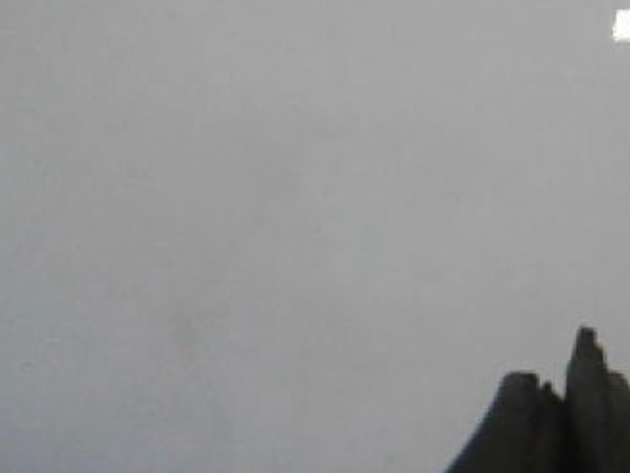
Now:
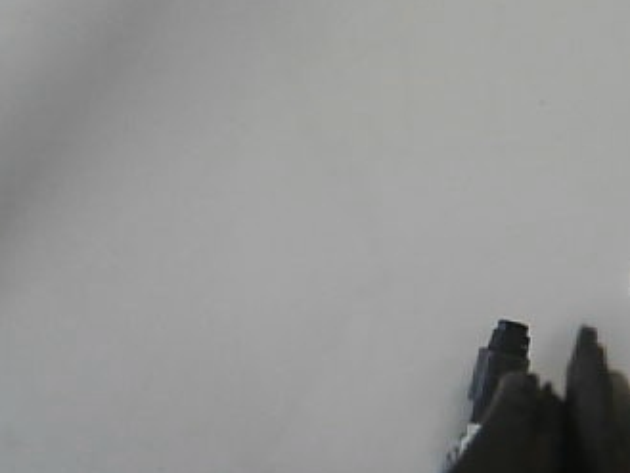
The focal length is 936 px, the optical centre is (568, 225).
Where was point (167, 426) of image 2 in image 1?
[87, 253]
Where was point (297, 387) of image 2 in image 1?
[241, 232]
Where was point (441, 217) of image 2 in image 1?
[426, 56]
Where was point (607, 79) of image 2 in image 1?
out of view
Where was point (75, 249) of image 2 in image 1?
out of view
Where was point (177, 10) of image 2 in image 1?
out of view
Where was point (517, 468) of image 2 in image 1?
on the gripper
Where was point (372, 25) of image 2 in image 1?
out of view
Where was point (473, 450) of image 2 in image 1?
on the gripper
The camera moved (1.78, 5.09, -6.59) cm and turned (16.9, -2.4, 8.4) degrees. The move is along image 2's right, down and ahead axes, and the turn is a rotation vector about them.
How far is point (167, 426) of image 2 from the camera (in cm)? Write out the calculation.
Same point in image 1: (87, 253)
Lens distortion: small
Without the rotation = (87, 253) rotated by (-16.9, 2.4, -8.4) degrees = (137, 608)
Disparity in y = 608 - 426 = 182 px
Pixels from centre = 608 - 225 = 383 px
Depth = (focal length × move down - pixels from centre × move ahead) / disparity = (936 × 5.09 - 383 × (-6.59)) / 182 = (4764.24 - (-2523.97)) / 182 = 7288.21 / 182 = 40.0 cm
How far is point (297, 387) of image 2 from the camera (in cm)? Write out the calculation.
Same point in image 1: (241, 232)
Lens distortion: small
Without the rotation = (241, 232) rotated by (-16.9, 2.4, -8.4) degrees = (293, 562)
Disparity in y = 562 - 387 = 175 px
Pixels from centre = 562 - 225 = 337 px
Depth = (focal length × move down - pixels from centre × move ahead) / disparity = (936 × 5.09 - 337 × (-6.59)) / 175 = (4764.24 - (-2220.83)) / 175 = 6985.07 / 175 = 39.9 cm
